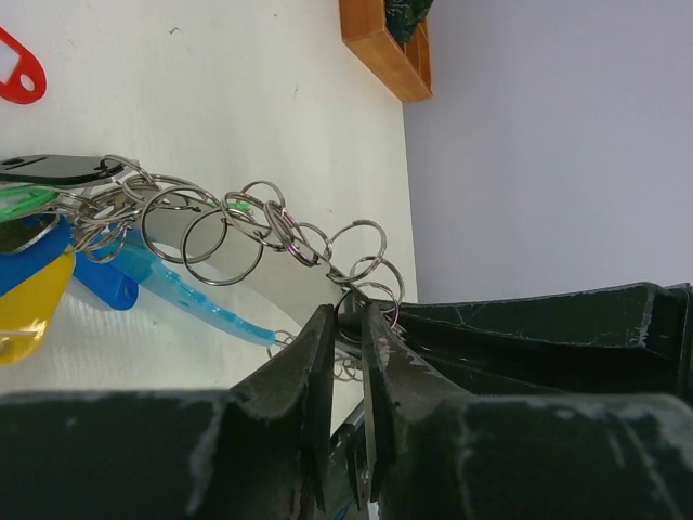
(1) In this wrist-camera shot, is the keys at pixel [64, 206] to the right or the left of the light-blue segment at pixel [179, 290]?
(A) right
(B) left
Solution: (B)
(2) To reach where the keys at pixel [64, 206] sits, must the light-blue segment at pixel [179, 290] move closer to the camera or farther from the camera?
(A) closer
(B) farther
Solution: (A)
(3) In this photo, which way must the keys at pixel [64, 206] travel vertically to reach the light-blue segment at pixel [179, 290]: up or down?
(A) down
(B) up
Solution: (A)
